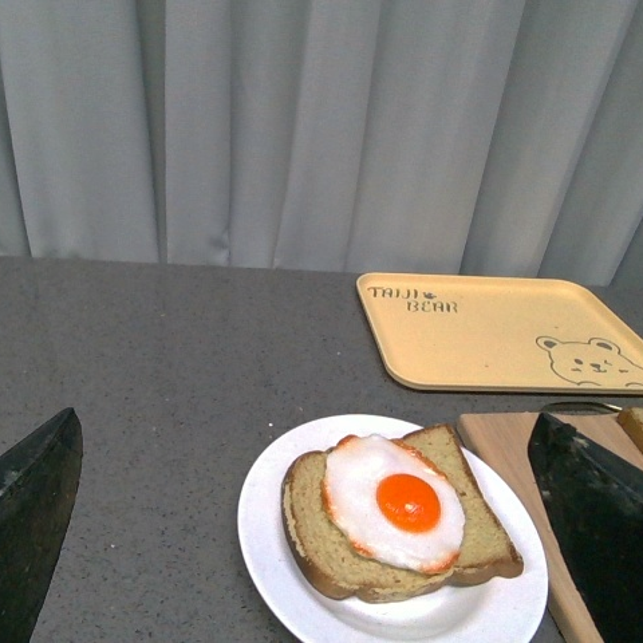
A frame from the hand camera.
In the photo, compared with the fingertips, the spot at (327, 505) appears lower.
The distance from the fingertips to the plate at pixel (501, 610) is 11.9 in.
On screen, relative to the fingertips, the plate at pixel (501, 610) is lower.
